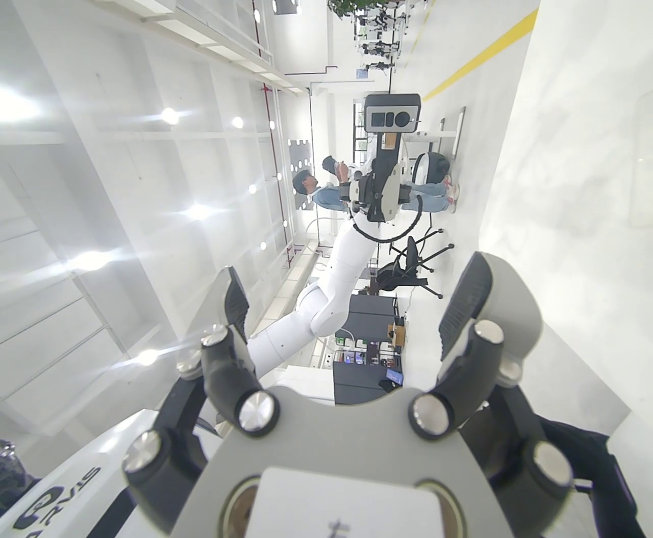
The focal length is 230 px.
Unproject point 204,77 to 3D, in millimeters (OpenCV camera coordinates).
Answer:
(-2789, -3425, 4468)

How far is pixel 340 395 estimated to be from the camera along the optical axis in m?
4.689

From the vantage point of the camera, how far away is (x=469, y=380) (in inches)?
2.42

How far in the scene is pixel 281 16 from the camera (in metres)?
5.406

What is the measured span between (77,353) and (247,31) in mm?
6944

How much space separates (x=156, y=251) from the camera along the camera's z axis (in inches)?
148.81

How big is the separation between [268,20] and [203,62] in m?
2.384

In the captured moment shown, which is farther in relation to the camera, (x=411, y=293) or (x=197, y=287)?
(x=197, y=287)

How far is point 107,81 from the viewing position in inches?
125.42

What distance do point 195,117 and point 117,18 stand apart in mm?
1431

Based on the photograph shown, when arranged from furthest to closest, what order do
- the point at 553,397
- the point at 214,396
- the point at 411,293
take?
the point at 411,293 > the point at 553,397 > the point at 214,396

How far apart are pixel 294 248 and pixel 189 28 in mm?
5105

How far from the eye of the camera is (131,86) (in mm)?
3437

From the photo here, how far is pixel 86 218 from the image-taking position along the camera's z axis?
3.117m

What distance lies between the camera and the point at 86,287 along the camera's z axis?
3.240m

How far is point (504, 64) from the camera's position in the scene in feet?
5.126

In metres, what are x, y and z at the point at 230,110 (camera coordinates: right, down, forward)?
(-2.560, -3.142, 5.033)

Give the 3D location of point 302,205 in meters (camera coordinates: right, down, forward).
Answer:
(-1.333, -1.401, 6.910)

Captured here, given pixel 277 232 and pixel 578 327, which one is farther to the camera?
pixel 277 232

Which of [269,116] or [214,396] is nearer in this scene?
[214,396]

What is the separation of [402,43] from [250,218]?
525.2cm

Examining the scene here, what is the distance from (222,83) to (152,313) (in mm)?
4790

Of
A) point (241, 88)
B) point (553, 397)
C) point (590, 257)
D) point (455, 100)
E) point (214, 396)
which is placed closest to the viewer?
point (214, 396)
